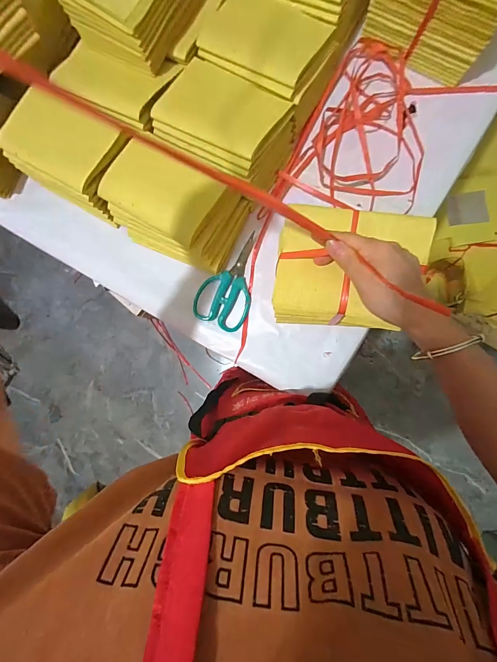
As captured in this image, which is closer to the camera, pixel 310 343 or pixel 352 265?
pixel 352 265

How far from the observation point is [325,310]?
1.171 feet

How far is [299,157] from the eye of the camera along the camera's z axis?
498 millimetres

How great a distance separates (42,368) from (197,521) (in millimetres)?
1643

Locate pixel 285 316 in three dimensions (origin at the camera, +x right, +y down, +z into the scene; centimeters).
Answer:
(4.9, -1.9, 42.6)

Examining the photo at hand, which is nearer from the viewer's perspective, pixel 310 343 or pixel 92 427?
pixel 310 343

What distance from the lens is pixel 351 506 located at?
0.205 meters

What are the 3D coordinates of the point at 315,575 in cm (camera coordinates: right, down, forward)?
(3.5, 12.9, 16.9)

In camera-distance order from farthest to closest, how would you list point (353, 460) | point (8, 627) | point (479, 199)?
point (479, 199) → point (353, 460) → point (8, 627)

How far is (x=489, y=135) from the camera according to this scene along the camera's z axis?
0.893m

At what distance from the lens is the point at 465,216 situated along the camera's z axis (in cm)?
93.6

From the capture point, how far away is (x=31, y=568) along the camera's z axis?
16.7 centimetres

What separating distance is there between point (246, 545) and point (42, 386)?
166.3 cm

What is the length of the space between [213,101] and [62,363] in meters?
1.427

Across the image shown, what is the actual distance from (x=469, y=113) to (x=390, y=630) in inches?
23.68

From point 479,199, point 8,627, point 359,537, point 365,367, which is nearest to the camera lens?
point 8,627

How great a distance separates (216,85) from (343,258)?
322 millimetres

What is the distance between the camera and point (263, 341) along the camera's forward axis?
0.496m

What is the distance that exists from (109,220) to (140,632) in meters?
0.512

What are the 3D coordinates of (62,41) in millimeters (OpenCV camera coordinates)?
(-285, -442, 491)

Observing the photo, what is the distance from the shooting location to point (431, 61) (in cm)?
45.6

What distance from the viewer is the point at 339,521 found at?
7.75 inches

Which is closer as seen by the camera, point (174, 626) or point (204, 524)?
point (174, 626)
